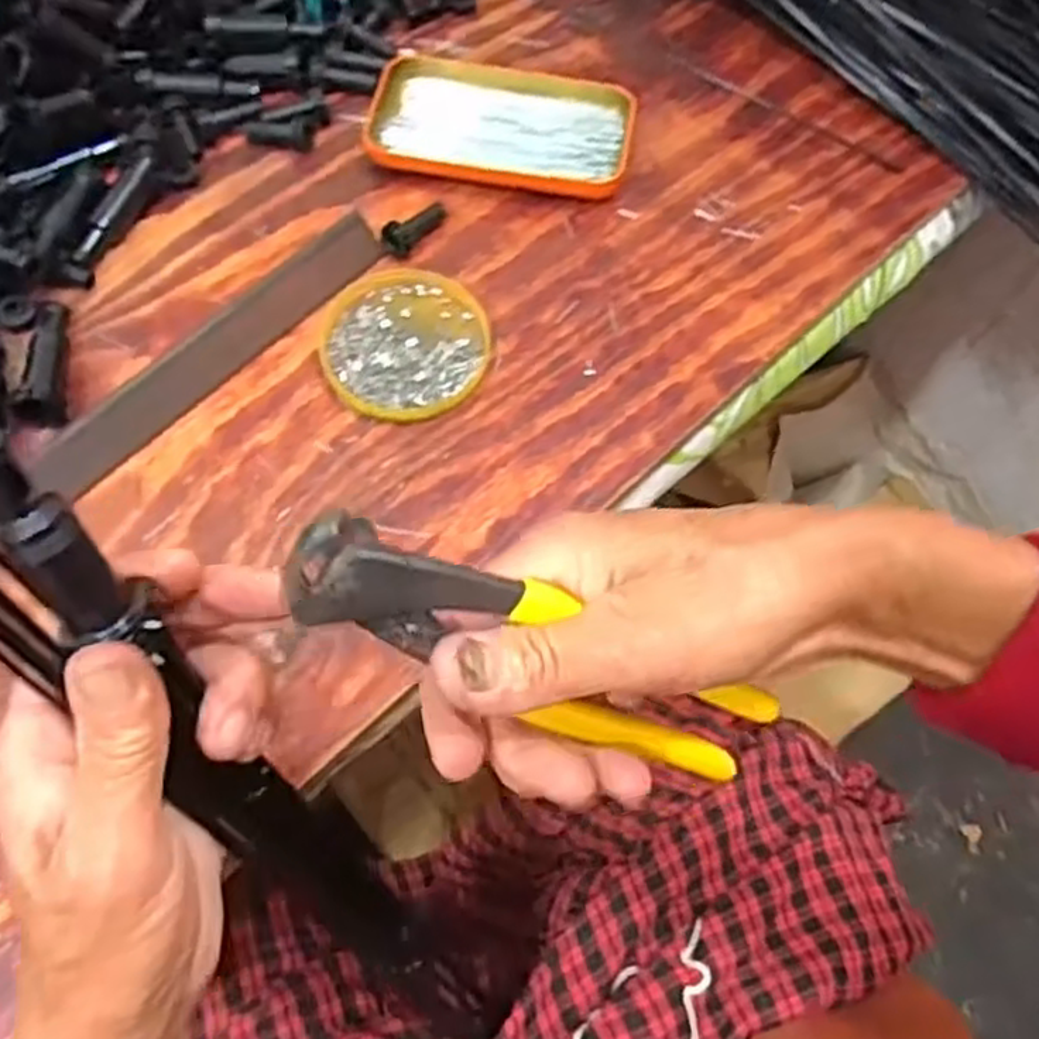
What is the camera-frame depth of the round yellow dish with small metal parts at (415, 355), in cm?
46.7
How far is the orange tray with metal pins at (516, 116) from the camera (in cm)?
52.3
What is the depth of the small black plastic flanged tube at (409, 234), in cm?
49.3
